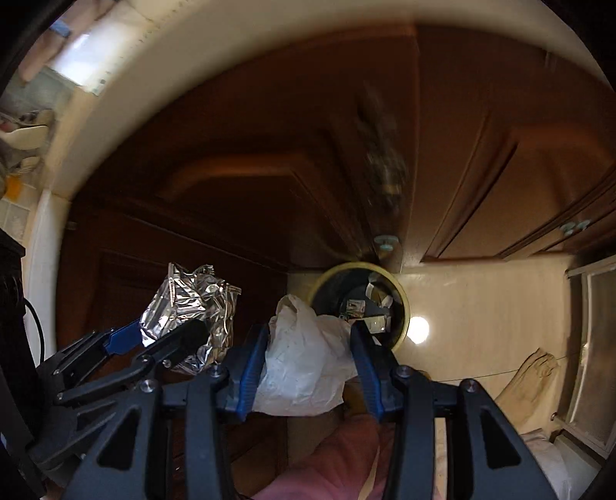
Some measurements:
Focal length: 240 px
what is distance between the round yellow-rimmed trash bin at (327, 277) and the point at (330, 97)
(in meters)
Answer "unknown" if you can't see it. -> 0.457m.
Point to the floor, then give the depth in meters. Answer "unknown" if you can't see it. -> (481, 307), 0.592m
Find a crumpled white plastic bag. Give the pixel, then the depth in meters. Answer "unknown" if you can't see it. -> (304, 357), 0.103m
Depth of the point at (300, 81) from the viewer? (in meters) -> 0.089m.
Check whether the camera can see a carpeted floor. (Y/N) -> N.
